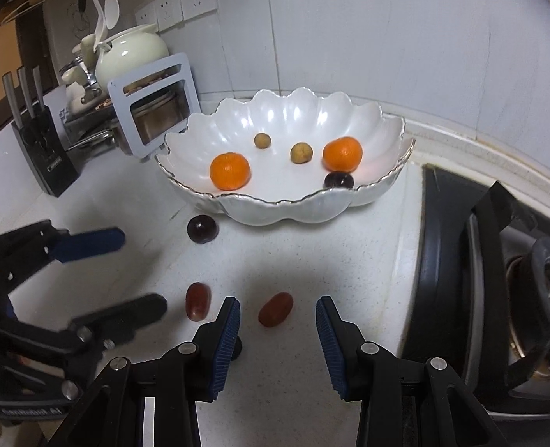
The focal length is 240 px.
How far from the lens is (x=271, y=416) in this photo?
0.116m

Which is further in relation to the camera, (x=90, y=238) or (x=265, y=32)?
(x=265, y=32)

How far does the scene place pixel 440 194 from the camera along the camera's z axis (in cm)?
23.8

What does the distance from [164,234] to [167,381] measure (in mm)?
211

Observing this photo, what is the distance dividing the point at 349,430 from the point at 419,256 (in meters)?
0.156

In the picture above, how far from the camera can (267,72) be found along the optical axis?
0.369 m

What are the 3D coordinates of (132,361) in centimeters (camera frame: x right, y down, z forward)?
(-11.6, 10.9, 14.5)

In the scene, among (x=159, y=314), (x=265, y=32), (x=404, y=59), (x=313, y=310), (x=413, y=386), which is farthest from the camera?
(x=265, y=32)

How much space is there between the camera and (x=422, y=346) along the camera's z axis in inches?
5.12

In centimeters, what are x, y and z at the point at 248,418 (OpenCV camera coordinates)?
(-1.7, 12.3, 11.5)

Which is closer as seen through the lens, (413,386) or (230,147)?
(413,386)

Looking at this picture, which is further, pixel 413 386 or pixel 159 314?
pixel 159 314

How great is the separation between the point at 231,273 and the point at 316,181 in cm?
13.8

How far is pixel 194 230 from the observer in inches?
8.49

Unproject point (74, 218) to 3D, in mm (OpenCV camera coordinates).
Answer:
(-342, -16, 303)

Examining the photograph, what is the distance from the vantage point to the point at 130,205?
0.295 meters

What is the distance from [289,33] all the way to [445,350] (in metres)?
0.447

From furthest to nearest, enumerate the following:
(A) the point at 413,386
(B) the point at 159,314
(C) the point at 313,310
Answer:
(C) the point at 313,310 > (B) the point at 159,314 > (A) the point at 413,386

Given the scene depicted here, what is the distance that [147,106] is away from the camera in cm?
36.0

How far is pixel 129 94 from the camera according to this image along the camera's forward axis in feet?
1.010

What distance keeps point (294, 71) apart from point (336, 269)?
336mm

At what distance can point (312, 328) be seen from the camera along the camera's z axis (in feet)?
0.517

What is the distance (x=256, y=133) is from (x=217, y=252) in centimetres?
20.9
